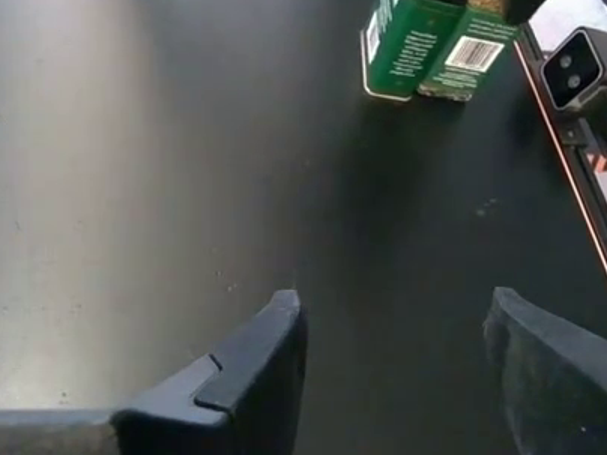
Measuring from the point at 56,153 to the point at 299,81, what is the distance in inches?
5.58

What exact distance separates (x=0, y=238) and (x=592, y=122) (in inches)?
14.06

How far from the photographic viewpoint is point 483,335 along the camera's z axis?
0.834 ft

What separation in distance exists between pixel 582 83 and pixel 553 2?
6.430ft

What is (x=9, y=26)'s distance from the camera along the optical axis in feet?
0.908

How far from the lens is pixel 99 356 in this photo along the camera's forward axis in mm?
214

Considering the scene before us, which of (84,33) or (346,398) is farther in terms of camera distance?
(84,33)

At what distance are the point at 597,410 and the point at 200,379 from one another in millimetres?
54

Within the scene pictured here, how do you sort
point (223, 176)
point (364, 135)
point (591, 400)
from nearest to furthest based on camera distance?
point (591, 400) < point (223, 176) < point (364, 135)

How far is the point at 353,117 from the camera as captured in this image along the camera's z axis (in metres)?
0.301

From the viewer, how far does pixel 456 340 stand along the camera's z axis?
25.0cm

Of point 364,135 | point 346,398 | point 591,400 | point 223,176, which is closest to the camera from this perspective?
point 591,400

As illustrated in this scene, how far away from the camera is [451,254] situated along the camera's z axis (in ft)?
0.896

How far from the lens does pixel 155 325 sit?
0.224m

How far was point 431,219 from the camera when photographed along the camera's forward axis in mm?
280

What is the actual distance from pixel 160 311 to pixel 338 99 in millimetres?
166

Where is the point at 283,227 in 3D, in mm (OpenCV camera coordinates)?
(-10, 0, 258)

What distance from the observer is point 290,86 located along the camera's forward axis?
11.85 inches

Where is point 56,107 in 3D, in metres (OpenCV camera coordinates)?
(-0.126, -0.062, 0.261)

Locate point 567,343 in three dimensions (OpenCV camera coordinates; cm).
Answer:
(4.2, 1.9, 7.4)

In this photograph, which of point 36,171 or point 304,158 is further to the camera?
point 304,158

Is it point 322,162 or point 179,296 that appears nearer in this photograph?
point 179,296

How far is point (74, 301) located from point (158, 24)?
173 millimetres
